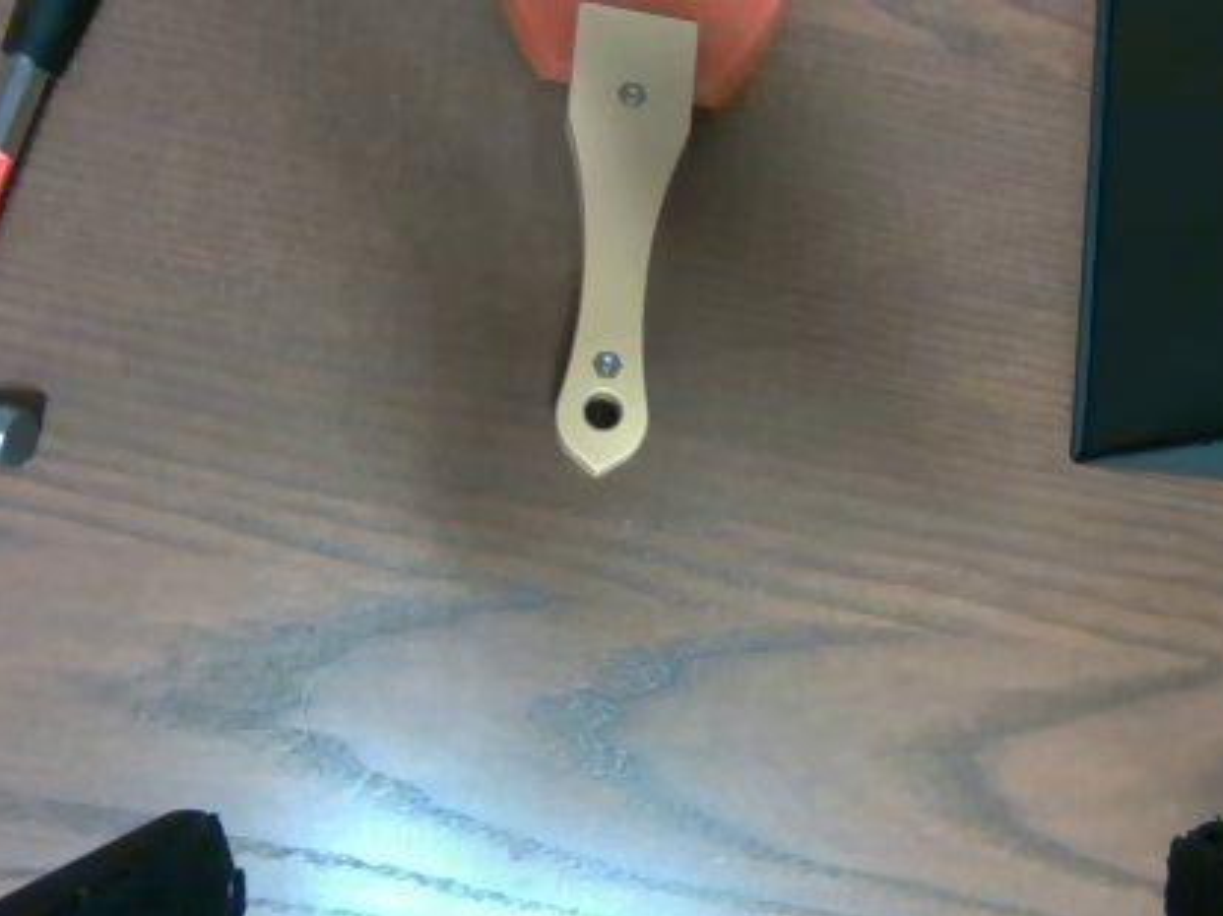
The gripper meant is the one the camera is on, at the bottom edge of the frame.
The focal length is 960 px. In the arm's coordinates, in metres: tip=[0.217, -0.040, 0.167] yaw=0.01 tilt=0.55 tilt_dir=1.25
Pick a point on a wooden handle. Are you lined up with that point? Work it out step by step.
Wooden handle: at (633, 60)
Where the gripper would land: (578, 688)
Offset right in the picture ≈ 0.011 m
Offset up in the picture ≈ 0.174 m
Picture right, in the arm's axes = (cos(yaw), sin(yaw)) = (cos(0.01), sin(0.01)) = (1.000, 0.010)
Picture up, in the arm's axes = (-sin(yaw), cos(yaw)) = (-0.010, 1.000)
Move = offset right · picture right + offset up · picture up = 0.011 · (1.000, 0.010) + 0.174 · (-0.010, 1.000) = (0.009, 0.174) m
Target = tip + move = (0.217, -0.040) + (0.009, 0.174) = (0.226, 0.134) m
Distance to move = √(0.009² + 0.174²) = 0.174 m
Lined up (within 0.02 m)? 0.174 ≥ 0.02, so no
